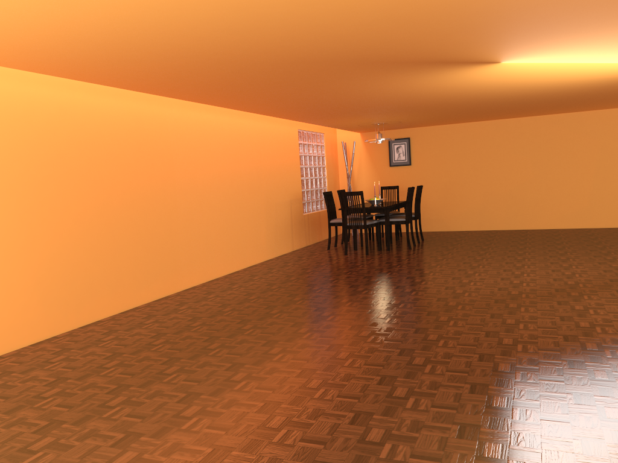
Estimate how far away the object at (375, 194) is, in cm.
716.9
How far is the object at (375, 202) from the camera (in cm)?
745.3
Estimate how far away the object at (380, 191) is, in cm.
769.8
